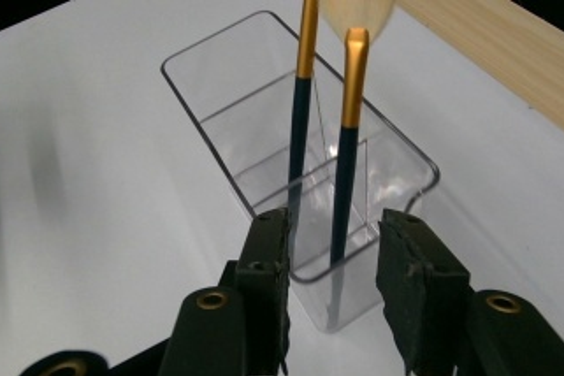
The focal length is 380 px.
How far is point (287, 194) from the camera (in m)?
0.16
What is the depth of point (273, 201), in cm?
16.3
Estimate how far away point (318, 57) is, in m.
0.17
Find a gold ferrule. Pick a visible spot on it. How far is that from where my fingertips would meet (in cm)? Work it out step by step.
Where the fingertips would meet: pixel (326, 240), depth ≈ 11.2 cm
Gold ferrule: pixel (357, 36), depth ≈ 13.4 cm
Forward = object depth - fingertip depth = 13.4 - 11.2 = 2.2 cm
Right of the fingertips ≈ 1.3 cm
Down from the fingertips ≈ -7.0 cm
Total distance = √(forward² + right² + down²) = √(2.2² + 1.3² + (-7.0)²) = 7.5 cm
